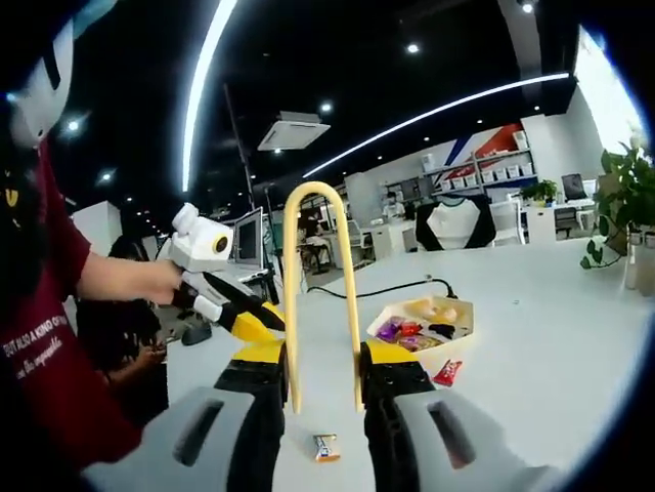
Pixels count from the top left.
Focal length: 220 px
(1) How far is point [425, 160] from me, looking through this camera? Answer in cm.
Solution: About 451.1 cm
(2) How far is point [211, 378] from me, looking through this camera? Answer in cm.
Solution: About 31.8 cm
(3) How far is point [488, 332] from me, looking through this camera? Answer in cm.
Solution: About 27.6 cm
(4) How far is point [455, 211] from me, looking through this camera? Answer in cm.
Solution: About 100.5 cm
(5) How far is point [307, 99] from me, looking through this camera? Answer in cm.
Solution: About 266.6 cm
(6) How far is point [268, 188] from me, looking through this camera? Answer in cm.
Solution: About 204.7 cm
